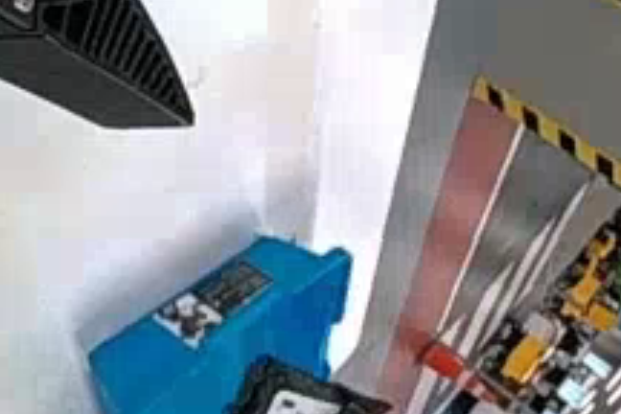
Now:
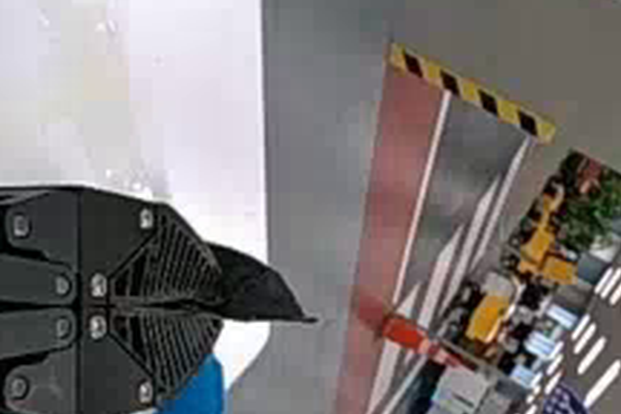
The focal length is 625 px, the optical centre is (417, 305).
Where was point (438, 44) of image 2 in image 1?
[523, 80]
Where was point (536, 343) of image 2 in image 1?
[568, 389]
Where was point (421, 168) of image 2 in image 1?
[483, 201]
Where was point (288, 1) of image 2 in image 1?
hidden
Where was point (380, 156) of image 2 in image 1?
[448, 184]
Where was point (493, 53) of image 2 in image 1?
[578, 94]
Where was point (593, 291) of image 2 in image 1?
out of view
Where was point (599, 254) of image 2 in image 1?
out of view
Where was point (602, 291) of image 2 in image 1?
out of view
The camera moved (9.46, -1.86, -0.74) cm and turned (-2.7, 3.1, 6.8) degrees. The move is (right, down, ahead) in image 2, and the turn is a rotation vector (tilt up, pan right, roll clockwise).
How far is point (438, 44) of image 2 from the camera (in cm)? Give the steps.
Same point in image 1: (523, 80)
Lens distortion: small
With the camera's turn undone = (523, 80) rotated by (2.7, -3.1, -6.8) degrees = (461, 39)
Shift in x = 461 − 438 = 23 px
Pixels from centre = 461 − 417 = 44 px
Depth = (focal length × move right − pixels from centre × move ahead) / shift = (625 × 9.46 − 44 × (-0.74)) / 23 = (5912.5 − (-32.56)) / 23 = 5945.06 / 23 = 258.5 cm
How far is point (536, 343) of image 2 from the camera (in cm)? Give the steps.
Same point in image 1: (568, 389)
Lens distortion: small
With the camera's turn undone = (568, 389) rotated by (2.7, -3.1, -6.8) degrees = (539, 342)
Shift in x = 539 − 536 = 3 px, too small to triangulate
Depth ≈ 1078.4 cm
